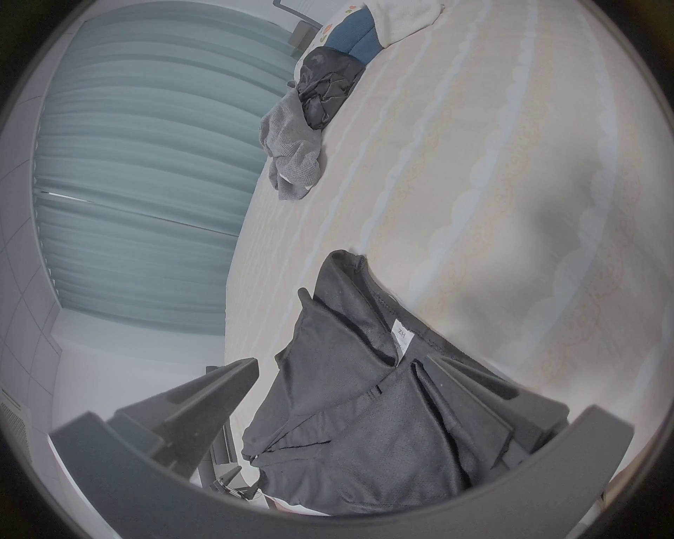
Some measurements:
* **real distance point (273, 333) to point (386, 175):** 32.0 centimetres
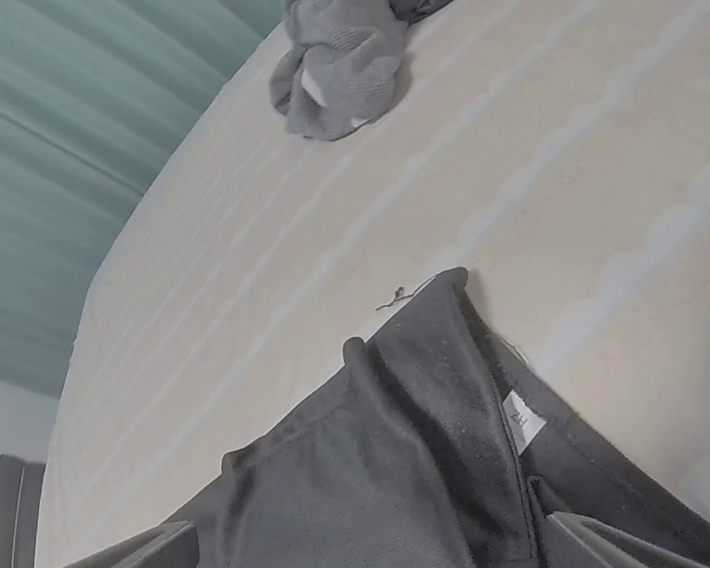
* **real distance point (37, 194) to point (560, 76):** 190.8 centimetres
